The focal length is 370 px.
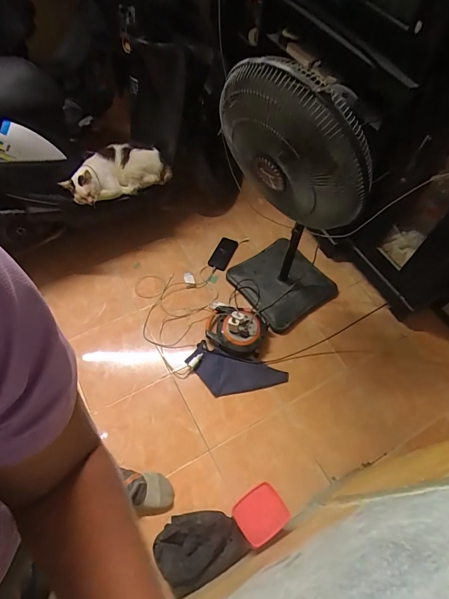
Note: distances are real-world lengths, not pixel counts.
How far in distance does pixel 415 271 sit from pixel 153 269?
1.109 meters

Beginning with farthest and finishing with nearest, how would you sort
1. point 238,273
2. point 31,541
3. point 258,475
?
1. point 238,273
2. point 258,475
3. point 31,541

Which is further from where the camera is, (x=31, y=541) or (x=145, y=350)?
(x=145, y=350)

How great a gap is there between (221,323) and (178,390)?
29.8 cm

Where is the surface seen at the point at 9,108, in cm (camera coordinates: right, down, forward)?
(-61.5, -54.6, 104.9)

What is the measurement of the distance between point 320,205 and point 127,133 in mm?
1114

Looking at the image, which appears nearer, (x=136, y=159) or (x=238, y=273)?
(x=136, y=159)

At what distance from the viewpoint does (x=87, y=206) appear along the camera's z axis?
1313 millimetres

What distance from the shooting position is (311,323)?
4.975 feet

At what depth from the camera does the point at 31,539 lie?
0.313 metres

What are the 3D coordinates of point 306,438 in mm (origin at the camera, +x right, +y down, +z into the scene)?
(287, 488, 1291)

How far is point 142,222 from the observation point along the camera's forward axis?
1481 mm

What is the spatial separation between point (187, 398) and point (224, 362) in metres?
0.190

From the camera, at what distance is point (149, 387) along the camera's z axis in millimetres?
1345

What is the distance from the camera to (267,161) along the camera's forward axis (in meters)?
0.826

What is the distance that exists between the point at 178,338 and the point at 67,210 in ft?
2.041

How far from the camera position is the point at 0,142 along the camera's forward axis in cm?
106.8

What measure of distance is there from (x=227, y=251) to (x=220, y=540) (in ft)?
3.627

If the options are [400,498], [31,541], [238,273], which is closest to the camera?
[31,541]

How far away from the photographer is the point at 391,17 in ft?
2.943

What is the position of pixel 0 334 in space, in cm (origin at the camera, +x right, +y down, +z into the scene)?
(-12.5, 2.0, 20.5)

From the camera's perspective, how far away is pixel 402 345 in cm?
150.4

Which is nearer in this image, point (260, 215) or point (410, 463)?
point (410, 463)
